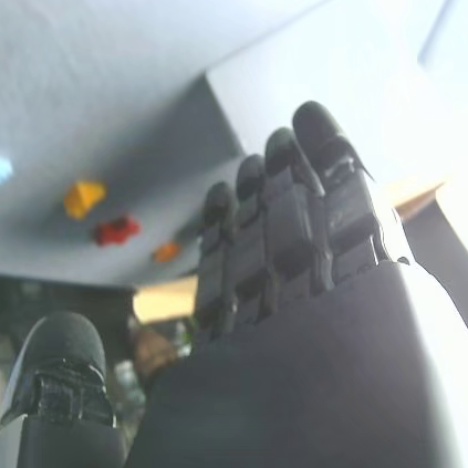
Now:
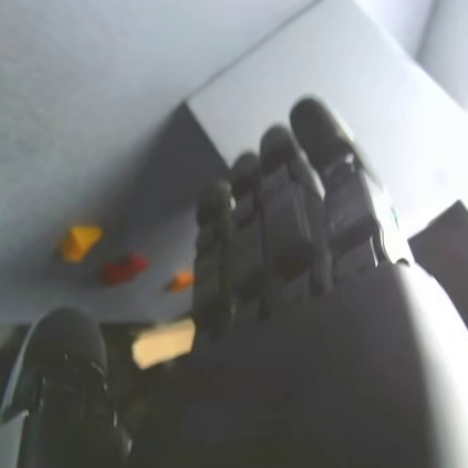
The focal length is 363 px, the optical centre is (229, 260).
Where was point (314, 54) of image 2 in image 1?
[328, 44]
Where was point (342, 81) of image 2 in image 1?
[351, 72]
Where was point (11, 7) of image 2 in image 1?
out of view
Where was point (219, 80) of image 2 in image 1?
[238, 56]
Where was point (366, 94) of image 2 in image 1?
[371, 87]
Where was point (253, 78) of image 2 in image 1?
[270, 58]
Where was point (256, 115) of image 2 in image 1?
[269, 94]
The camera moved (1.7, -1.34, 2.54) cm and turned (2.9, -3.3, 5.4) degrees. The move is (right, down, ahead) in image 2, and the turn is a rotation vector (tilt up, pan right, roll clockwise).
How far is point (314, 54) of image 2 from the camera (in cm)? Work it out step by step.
In image 1: (328, 44)
Lens distortion: small
Without the rotation = (328, 44) rotated by (-2.9, 3.3, -5.4) degrees = (328, 56)
Disparity in x = 328 − 314 = 14 px
Pixels from centre = 328 − 229 = 99 px
Depth = (focal length × move right − pixels from centre × move ahead) / disparity = (363 × 1.7 − 99 × 2.54) / 14 = (617.1 − 251.46) / 14 = 365.64 / 14 = 26.1 cm
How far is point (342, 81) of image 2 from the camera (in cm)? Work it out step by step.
In image 1: (351, 72)
Lens distortion: small
Without the rotation = (351, 72) rotated by (-2.9, 3.3, -5.4) degrees = (354, 80)
Disparity in x = 354 − 342 = 12 px
Pixels from centre = 354 − 229 = 125 px
Depth = (focal length × move right − pixels from centre × move ahead) / disparity = (363 × 1.7 − 125 × 2.54) / 12 = (617.1 − 317.5) / 12 = 299.6 / 12 = 25.0 cm
